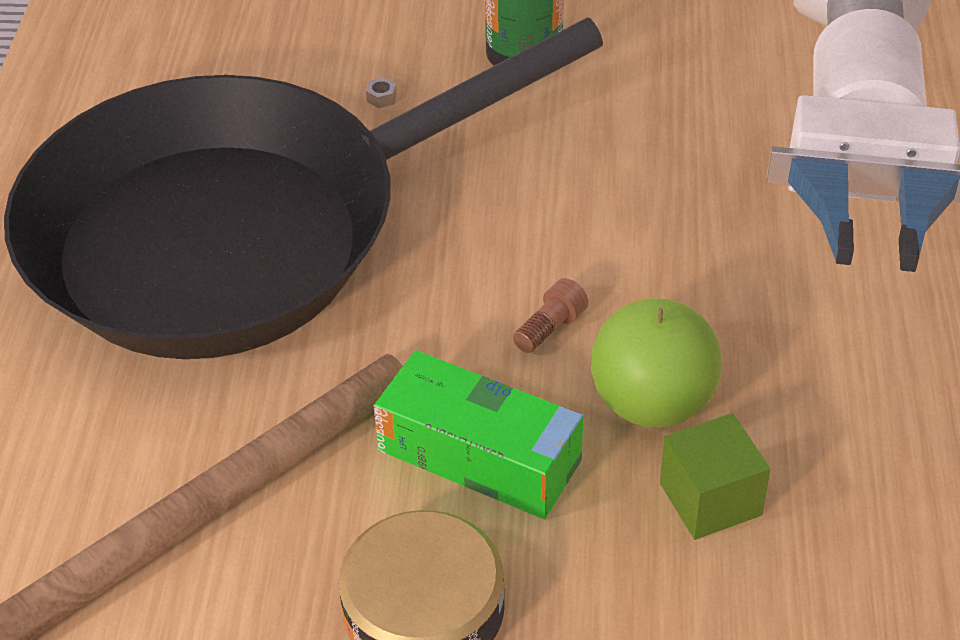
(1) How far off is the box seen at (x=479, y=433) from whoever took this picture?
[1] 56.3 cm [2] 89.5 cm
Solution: [2]
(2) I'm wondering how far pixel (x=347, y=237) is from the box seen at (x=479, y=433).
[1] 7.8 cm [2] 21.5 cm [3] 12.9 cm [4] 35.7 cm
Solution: [2]
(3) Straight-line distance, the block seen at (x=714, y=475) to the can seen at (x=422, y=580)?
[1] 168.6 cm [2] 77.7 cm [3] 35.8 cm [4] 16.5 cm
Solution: [4]
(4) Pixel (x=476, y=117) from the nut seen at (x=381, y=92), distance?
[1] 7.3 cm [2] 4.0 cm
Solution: [1]
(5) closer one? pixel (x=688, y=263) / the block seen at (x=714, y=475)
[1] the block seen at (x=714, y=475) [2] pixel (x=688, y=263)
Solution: [1]
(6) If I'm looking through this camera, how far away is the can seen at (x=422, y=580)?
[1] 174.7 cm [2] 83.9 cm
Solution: [2]
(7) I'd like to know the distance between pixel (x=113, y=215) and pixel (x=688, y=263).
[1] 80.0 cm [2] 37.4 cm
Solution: [2]
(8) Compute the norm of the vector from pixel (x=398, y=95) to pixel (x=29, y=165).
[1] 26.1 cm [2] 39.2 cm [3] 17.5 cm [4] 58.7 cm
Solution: [1]
